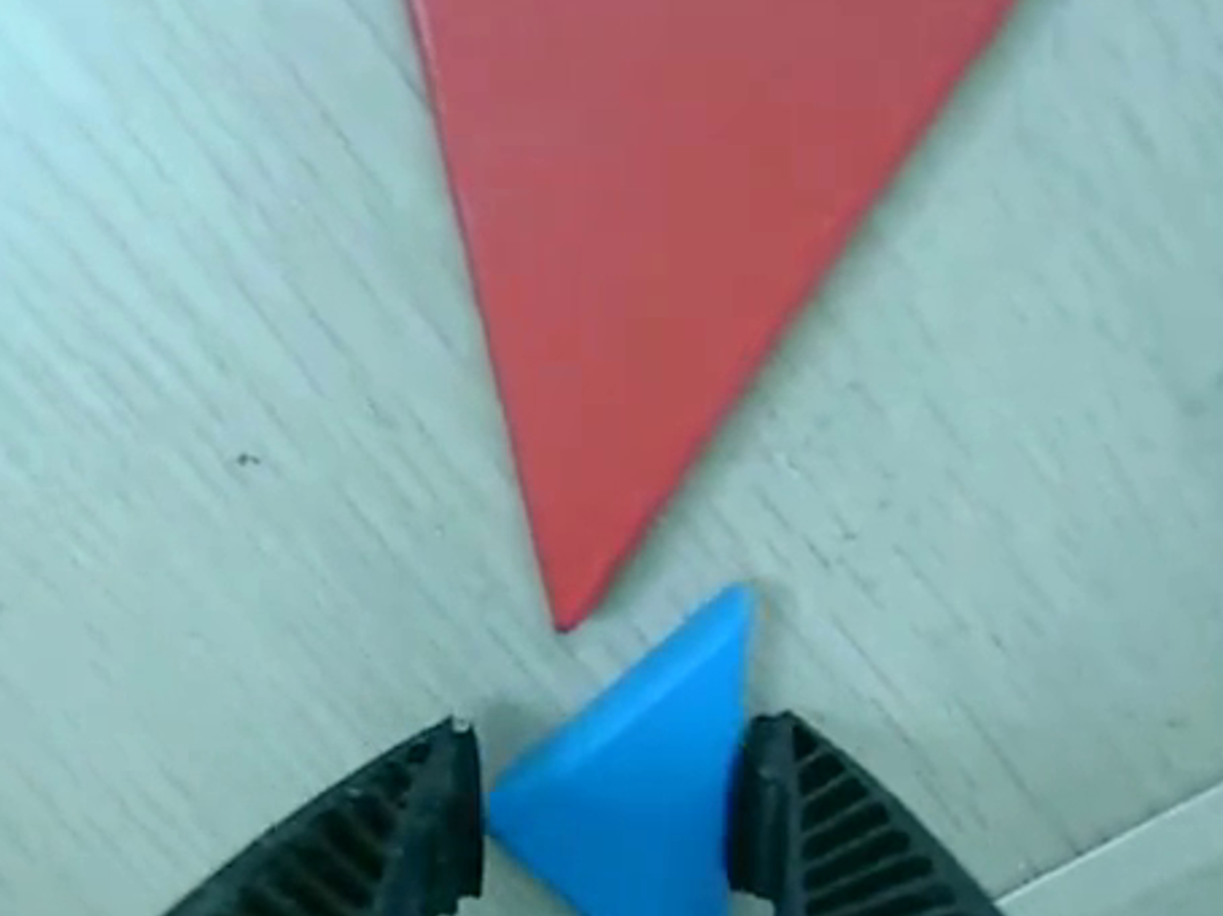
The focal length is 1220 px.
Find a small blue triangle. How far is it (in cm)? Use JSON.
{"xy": [631, 839], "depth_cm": 11.9}
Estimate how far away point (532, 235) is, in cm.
10.2
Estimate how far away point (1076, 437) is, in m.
0.112
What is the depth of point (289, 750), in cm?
12.5
